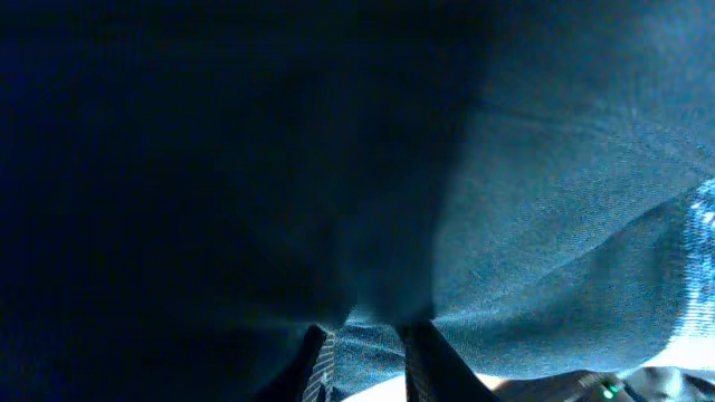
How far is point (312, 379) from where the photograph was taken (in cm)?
7.5

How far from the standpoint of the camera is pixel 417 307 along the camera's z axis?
110 mm

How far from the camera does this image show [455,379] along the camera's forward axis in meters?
0.061

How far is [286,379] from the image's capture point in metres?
0.061

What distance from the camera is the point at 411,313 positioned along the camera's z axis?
0.361 ft
